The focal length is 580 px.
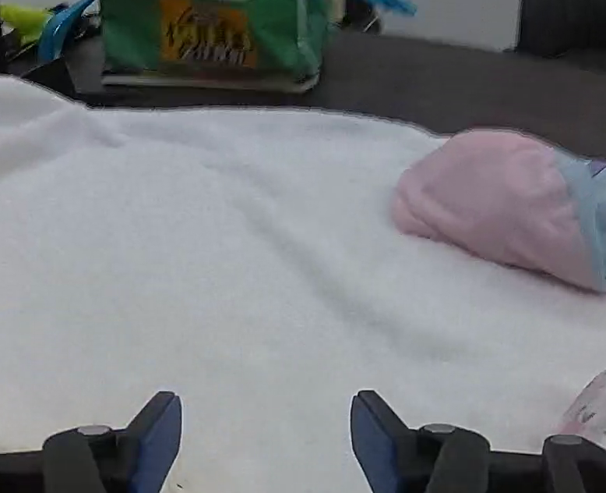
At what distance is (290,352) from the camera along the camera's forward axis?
305 millimetres

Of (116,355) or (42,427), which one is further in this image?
(116,355)

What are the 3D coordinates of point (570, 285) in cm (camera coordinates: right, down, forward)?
(17.6, 2.4, 35.4)

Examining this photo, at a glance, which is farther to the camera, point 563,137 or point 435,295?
point 563,137

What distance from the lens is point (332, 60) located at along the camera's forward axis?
77.6 cm

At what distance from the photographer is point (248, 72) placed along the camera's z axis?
65.8 cm

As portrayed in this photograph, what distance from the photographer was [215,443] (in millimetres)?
255

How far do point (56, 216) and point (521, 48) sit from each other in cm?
134.8

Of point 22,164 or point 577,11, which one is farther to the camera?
point 577,11

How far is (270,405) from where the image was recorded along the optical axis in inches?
10.80

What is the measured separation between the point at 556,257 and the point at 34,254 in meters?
0.347

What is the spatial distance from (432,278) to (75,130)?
14.22 inches

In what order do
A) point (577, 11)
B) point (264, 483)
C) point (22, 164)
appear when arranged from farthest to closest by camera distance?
point (577, 11) > point (22, 164) > point (264, 483)

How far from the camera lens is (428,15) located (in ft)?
7.829

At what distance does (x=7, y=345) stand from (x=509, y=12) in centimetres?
247.6

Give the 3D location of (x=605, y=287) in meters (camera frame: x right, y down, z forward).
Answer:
(0.197, 0.025, 0.341)

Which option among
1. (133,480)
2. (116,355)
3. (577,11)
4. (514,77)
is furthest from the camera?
(577,11)

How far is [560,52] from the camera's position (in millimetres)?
1365

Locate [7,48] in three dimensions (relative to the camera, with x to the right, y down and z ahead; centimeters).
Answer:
(-44.8, -30.8, 77.5)

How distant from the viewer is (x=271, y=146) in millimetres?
506

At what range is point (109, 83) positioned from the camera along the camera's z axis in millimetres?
685

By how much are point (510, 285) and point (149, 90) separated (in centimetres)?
48.9

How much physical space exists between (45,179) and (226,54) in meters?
0.280
